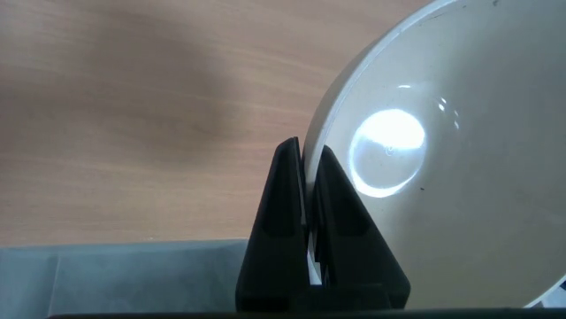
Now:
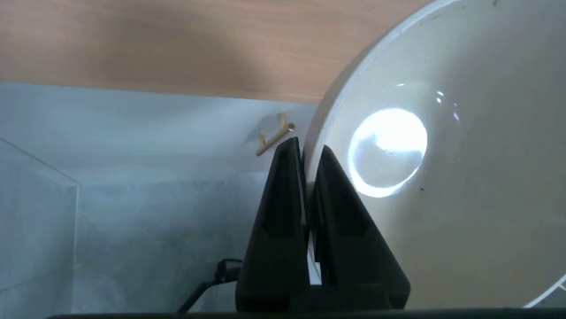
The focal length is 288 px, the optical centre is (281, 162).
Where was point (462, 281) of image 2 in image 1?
out of view
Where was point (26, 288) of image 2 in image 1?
out of view
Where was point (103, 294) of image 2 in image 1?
out of view
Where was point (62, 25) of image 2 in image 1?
[57, 213]
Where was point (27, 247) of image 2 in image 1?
out of view
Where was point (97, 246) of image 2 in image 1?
out of view
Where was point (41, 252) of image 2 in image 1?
out of view
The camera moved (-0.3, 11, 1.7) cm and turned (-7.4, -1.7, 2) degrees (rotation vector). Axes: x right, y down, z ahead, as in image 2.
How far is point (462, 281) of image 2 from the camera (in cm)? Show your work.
In image 1: out of view, so can't triangulate
Depth by eye ≈ 15.4 cm
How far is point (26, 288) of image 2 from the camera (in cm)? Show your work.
In image 1: out of view, so can't triangulate
Depth by eye ≈ 55.5 cm
